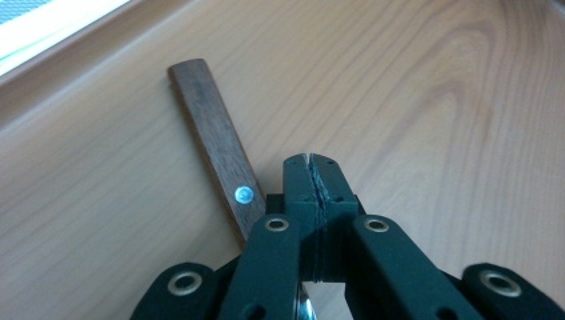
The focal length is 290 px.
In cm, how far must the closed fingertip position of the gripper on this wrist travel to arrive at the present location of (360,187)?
2.4

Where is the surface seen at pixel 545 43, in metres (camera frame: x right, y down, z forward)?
(0.189, -0.083, 0.205)

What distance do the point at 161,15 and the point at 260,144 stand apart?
7.6 cm

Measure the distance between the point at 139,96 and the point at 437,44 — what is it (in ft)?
0.55

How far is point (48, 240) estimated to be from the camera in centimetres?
8.7

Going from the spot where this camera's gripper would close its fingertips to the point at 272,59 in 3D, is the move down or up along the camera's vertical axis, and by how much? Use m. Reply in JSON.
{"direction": "up", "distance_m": 0.054}

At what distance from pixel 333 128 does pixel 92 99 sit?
9.8 centimetres

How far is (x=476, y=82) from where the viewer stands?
0.17m

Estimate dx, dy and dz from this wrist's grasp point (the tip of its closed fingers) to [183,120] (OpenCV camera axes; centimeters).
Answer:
(-4.9, -2.2, 0.1)

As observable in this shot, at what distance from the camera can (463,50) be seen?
7.01 inches

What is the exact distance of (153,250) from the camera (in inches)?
3.65

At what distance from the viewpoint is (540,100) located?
0.18 metres

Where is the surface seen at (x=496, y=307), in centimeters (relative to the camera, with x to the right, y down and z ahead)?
(3.7, 2.5, 4.9)

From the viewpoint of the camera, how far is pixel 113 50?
0.12m

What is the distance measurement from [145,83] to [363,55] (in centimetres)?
10.8

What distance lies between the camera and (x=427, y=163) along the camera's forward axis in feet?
0.44

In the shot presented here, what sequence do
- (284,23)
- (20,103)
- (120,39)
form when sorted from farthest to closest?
(284,23) > (120,39) > (20,103)

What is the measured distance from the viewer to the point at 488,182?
13.9cm

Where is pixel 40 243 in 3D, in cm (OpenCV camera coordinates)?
(-7.3, 2.5, 8.6)

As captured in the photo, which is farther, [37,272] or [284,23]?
[284,23]

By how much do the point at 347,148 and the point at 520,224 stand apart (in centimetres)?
9.0

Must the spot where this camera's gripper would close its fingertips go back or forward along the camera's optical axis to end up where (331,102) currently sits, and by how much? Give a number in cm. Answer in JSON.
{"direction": "forward", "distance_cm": 2.3}

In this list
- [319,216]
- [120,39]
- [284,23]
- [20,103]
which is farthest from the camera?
[284,23]

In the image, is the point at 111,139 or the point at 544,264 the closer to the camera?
the point at 111,139

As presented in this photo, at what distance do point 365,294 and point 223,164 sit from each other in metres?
0.06

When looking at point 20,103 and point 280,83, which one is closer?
point 20,103

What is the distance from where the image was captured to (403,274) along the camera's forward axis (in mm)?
54
